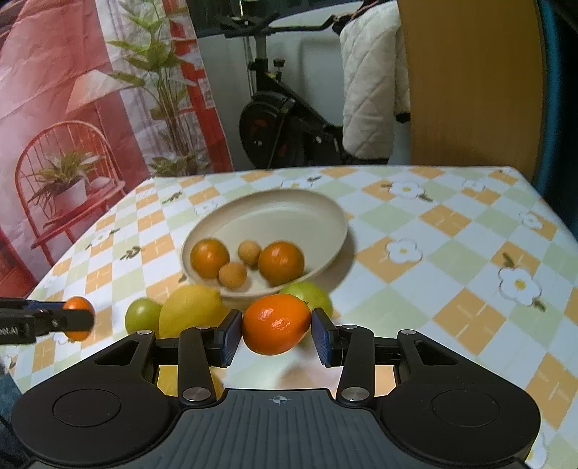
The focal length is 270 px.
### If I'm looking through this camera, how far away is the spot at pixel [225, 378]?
0.205 m.

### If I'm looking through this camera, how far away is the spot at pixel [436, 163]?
0.529 m.

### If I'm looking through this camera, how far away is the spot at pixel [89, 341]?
0.259 m.

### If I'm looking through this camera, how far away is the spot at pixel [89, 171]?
0.805 m.

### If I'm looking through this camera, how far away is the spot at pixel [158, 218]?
0.465 m.

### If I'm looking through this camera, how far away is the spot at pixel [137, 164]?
0.944 m.

